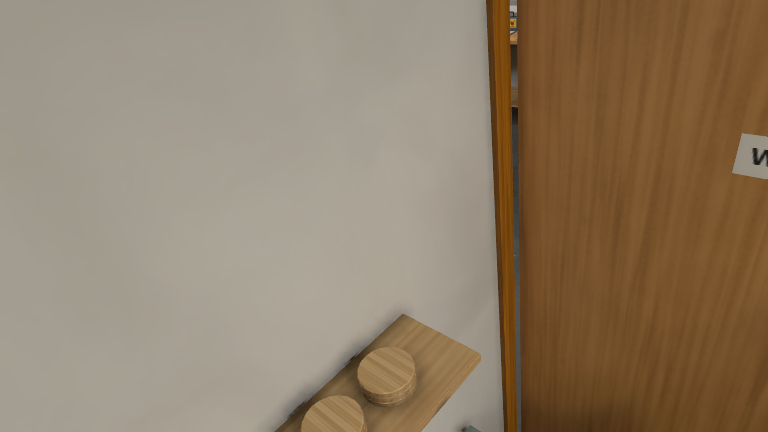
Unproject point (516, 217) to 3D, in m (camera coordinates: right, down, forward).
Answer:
(0.961, 0.011, 3.435)

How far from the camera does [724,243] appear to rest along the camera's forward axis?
2.748 ft

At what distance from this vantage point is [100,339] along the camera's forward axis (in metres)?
0.514

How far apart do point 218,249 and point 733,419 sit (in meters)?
1.094

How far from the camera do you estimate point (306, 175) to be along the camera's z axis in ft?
2.178

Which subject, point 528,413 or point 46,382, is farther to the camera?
point 528,413

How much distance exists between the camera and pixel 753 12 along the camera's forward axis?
661mm

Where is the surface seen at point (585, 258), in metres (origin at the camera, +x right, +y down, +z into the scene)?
(0.454, 0.096, 1.067)

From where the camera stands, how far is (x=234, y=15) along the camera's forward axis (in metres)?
0.529

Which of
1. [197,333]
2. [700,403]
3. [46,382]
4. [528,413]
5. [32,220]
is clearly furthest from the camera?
[528,413]

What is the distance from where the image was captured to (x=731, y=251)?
0.836 meters

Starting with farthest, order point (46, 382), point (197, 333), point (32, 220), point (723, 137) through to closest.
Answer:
point (723, 137), point (197, 333), point (46, 382), point (32, 220)

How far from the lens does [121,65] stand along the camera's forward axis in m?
0.460

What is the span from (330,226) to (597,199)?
0.580m

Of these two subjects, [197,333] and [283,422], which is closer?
[197,333]

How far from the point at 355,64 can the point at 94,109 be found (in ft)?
1.131

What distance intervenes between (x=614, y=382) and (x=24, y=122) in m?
1.281

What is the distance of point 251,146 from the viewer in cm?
58.8

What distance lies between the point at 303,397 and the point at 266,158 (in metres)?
0.412

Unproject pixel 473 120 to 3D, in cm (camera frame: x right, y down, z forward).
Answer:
(17.7, -18.9, 93.6)

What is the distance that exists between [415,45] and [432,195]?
277 mm

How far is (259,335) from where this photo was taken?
67.7cm

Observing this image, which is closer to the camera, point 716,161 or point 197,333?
point 197,333
